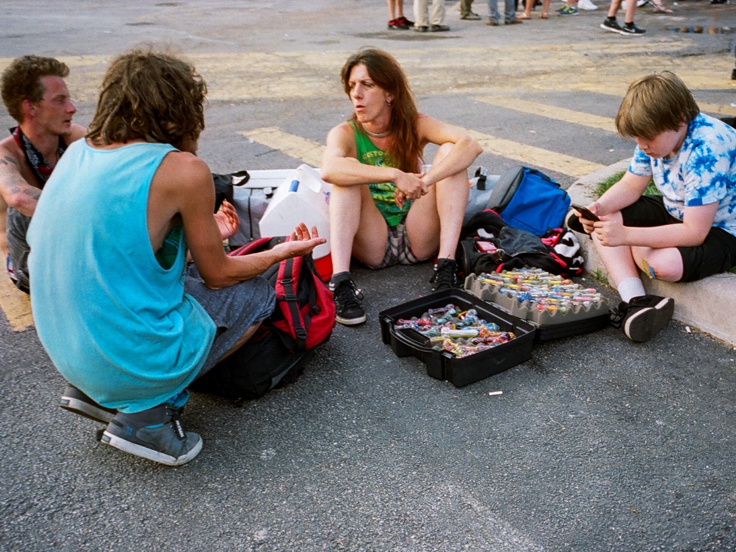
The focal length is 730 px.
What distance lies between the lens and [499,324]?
3573 millimetres

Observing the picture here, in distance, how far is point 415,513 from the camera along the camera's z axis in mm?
2536

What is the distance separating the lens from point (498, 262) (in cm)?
416

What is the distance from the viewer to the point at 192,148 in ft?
9.28

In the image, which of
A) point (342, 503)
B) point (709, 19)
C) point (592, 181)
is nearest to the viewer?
point (342, 503)

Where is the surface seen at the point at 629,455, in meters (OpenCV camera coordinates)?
(1.01, 0.69, 2.78)

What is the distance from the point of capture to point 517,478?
2690mm

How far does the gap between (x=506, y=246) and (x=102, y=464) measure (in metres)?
2.52

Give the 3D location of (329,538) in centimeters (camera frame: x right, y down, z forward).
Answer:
(-13, 88, 244)

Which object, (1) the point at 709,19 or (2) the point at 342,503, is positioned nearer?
(2) the point at 342,503

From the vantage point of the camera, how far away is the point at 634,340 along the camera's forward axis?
11.6ft

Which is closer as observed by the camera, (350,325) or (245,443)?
(245,443)

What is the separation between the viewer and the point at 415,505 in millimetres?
2574

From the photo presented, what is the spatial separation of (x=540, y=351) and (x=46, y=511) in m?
2.23

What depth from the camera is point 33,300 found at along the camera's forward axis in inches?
105

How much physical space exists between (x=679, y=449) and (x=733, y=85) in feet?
22.6

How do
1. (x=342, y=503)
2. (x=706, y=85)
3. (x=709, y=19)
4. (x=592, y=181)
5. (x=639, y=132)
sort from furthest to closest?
(x=709, y=19), (x=706, y=85), (x=592, y=181), (x=639, y=132), (x=342, y=503)

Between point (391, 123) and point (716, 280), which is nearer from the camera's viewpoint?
point (716, 280)

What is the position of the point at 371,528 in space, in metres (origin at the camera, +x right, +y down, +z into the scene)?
(0.01, 0.86, 2.48)

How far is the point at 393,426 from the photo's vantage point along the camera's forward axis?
9.91 feet

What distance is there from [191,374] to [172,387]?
0.28 feet

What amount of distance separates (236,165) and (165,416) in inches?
148

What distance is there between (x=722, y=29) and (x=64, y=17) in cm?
1273
